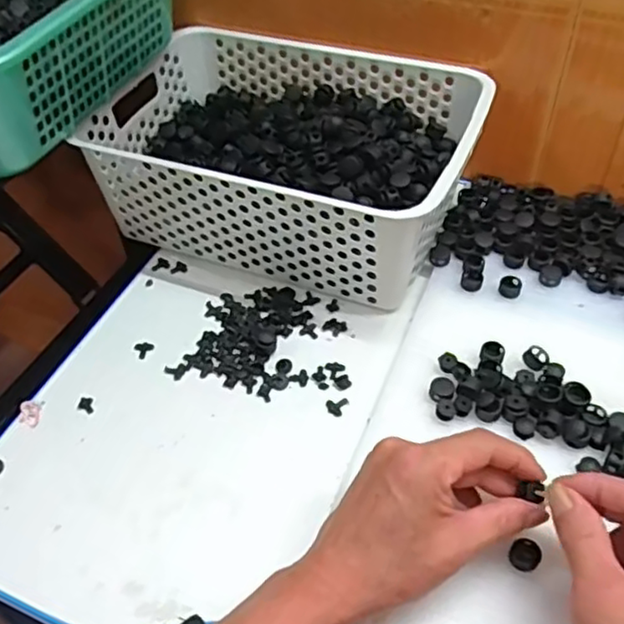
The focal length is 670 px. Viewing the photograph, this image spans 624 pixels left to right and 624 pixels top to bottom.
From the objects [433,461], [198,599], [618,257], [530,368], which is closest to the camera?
[433,461]

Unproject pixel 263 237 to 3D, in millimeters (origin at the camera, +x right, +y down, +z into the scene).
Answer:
(-39, -59, 527)

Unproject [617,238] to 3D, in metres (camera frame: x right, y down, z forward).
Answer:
(0.247, -0.059, 0.541)

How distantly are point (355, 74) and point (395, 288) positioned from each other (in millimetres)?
216

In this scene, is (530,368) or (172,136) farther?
(172,136)

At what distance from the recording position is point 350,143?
21.46 inches

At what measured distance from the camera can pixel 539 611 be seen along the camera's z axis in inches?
14.66

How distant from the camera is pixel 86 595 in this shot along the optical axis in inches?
15.78

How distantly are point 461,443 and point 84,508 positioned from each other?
0.250 metres

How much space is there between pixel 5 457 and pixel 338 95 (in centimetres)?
41.0

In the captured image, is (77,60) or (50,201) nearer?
(77,60)

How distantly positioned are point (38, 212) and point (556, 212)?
2.779ft

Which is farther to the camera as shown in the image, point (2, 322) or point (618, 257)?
point (2, 322)

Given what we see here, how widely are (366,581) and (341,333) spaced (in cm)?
22.2

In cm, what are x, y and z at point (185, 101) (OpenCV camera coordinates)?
(-12.4, -20.6, 65.6)

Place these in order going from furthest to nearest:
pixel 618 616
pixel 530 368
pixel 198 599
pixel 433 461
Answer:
pixel 530 368 > pixel 198 599 > pixel 433 461 > pixel 618 616

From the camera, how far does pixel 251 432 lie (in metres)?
0.469

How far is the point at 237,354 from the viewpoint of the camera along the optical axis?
50.9cm

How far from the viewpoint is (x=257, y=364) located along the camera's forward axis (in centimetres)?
50.1

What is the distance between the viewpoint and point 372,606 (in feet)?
1.107

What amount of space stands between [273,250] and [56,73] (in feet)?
0.660

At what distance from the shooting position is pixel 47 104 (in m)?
0.475

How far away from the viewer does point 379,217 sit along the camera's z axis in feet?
1.487
